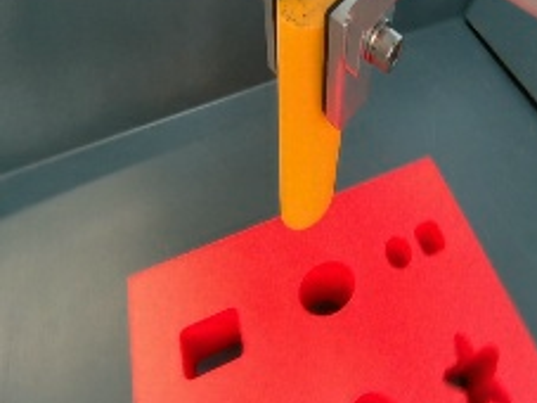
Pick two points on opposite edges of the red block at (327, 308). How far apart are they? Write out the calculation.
Physical size ≈ 23.8 cm
Edge pixels: (131, 308), (512, 308)
Apparent size = 512 - 131 = 381 px
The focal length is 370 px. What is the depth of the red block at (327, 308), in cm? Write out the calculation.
Distance = focal length × physical size / apparent size = 370 × 23.8 / 381 = 23.1 cm
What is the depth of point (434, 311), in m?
0.229
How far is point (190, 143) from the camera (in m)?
0.353
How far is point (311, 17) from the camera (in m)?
0.124
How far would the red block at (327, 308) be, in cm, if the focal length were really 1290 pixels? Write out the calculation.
Distance = focal length × physical size / apparent size = 1290 × 23.8 / 381 = 80.6 cm
